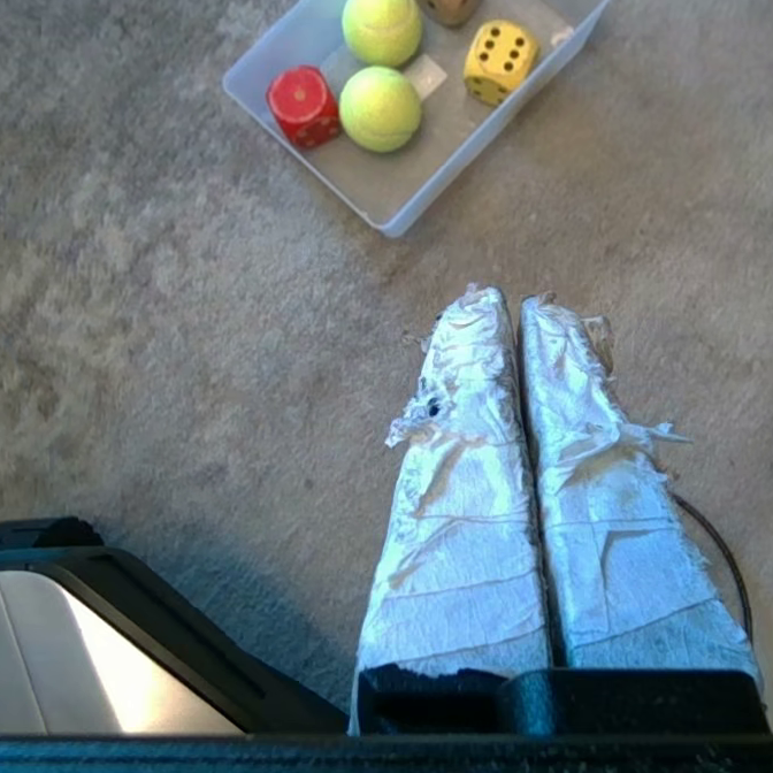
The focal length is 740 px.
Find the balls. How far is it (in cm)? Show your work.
Pixel: (381, 23)
Opposite edges: (342, 16), (423, 29)
Span in the image = √((423 - 342)² + (29 - 16)²) = 82 px
True span ≈ 6.6 cm
Distance from the camera = focal length × true span / span in the image = 740 × 6.6 / 82 = 59.6 cm
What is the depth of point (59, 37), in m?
0.66
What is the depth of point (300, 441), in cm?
62.2
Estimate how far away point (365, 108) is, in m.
0.58
